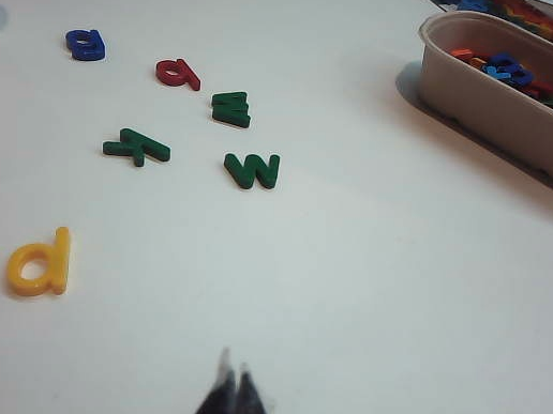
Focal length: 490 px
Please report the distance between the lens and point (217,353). Around 199 mm.
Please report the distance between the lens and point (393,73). Around 395 mm.
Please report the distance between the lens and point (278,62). Around 371 mm.
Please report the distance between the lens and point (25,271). Around 206 mm.
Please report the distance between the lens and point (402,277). Around 245 mm.
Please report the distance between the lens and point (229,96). Around 317 mm.
